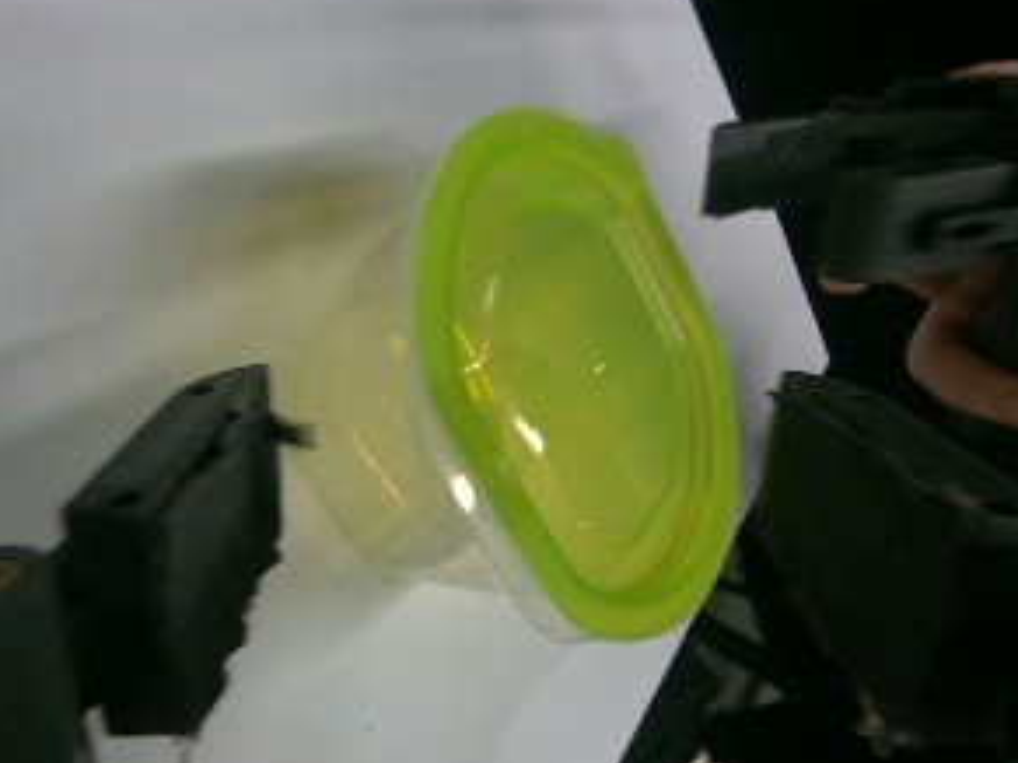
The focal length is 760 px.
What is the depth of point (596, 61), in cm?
32.1
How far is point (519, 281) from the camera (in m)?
0.144
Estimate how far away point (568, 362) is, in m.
0.150
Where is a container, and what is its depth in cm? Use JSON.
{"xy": [529, 383], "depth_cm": 14.1}
